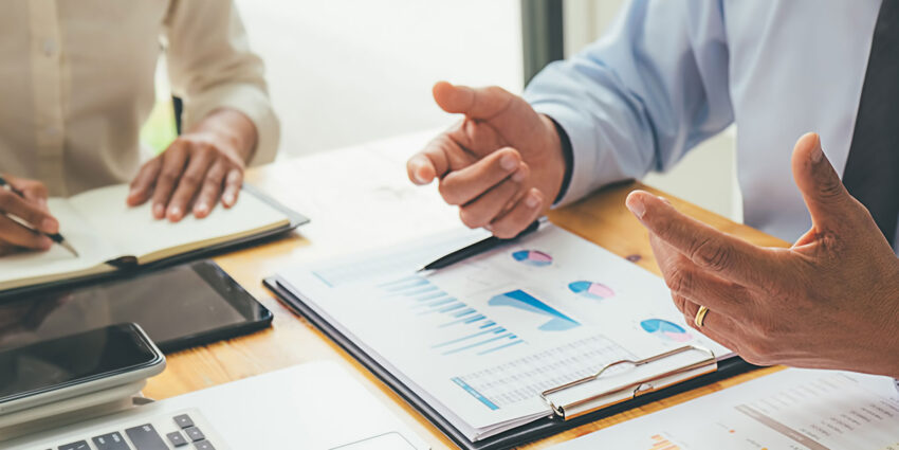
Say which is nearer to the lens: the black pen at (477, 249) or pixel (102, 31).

the black pen at (477, 249)

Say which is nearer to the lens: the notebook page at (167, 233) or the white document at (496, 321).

the white document

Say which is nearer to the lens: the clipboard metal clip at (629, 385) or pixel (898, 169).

the clipboard metal clip at (629, 385)

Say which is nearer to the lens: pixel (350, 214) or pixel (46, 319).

pixel (46, 319)

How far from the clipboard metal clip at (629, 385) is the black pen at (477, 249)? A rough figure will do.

approx. 10 in

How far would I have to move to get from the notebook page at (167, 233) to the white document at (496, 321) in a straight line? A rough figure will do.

approx. 13 in

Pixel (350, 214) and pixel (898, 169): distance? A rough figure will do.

approx. 18 in

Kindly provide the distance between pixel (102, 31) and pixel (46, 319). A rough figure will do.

approx. 20 in

